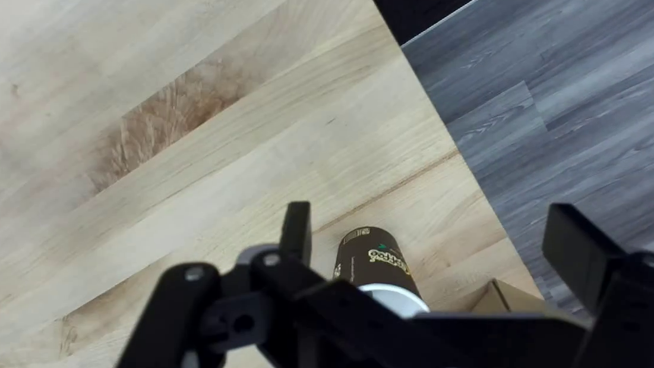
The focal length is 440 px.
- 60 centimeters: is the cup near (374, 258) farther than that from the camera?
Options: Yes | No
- No
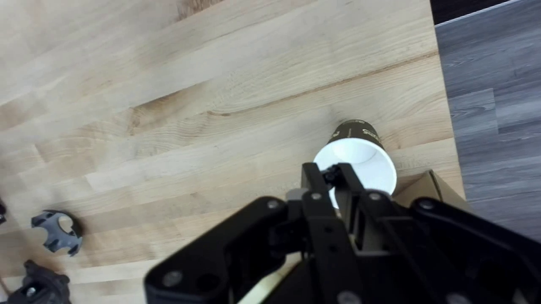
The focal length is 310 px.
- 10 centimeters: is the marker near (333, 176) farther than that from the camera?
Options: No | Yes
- Yes
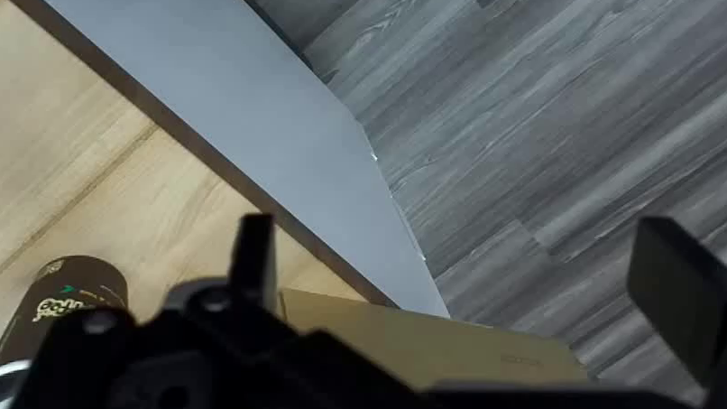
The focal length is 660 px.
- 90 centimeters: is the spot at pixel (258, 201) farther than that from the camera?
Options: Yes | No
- No
